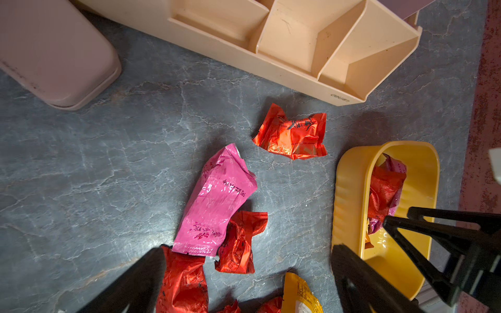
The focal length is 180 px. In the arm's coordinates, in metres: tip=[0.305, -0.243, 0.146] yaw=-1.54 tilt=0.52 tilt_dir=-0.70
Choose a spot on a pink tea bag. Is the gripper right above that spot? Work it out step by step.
Pink tea bag: pixel (227, 184)
Where the gripper would land: (217, 201)
Gap right in the picture ≈ 0.009 m
Gap up in the picture ≈ 0.016 m
Picture right, in the arm's axes = (cos(yaw), sin(yaw)) = (cos(-1.54), sin(-1.54)) = (0.031, -1.000)
Picture up, in the arm's axes = (-sin(yaw), cos(yaw)) = (1.000, 0.031)
Move = gap right × picture right + gap up × picture up = 0.009 × (0.031, -1.000) + 0.016 × (1.000, 0.031) = (0.016, -0.009) m
Target = tip + move = (0.305, -0.243) + (0.016, -0.009) = (0.321, -0.252) m
Length of the move = √(0.016² + (-0.009)²) = 0.018 m
Lined up (within 0.02 m)? 0.018 < 0.02, so yes
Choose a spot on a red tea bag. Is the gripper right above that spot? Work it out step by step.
Red tea bag: pixel (248, 223)
Where the gripper would land: (217, 201)
Gap right in the picture ≈ 0.040 m
Gap up in the picture ≈ -0.037 m
Picture right, in the arm's axes = (cos(yaw), sin(yaw)) = (cos(-1.54), sin(-1.54)) = (0.031, -1.000)
Picture up, in the arm's axes = (-sin(yaw), cos(yaw)) = (1.000, 0.031)
Move = gap right × picture right + gap up × picture up = 0.040 × (0.031, -1.000) + (-0.037) × (1.000, 0.031) = (-0.036, -0.041) m
Target = tip + move = (0.305, -0.243) + (-0.036, -0.041) = (0.269, -0.284) m
Length of the move = √((-0.036)² + (-0.041)²) = 0.055 m
Lined up (within 0.02 m)? 0.055 ≥ 0.02, so no
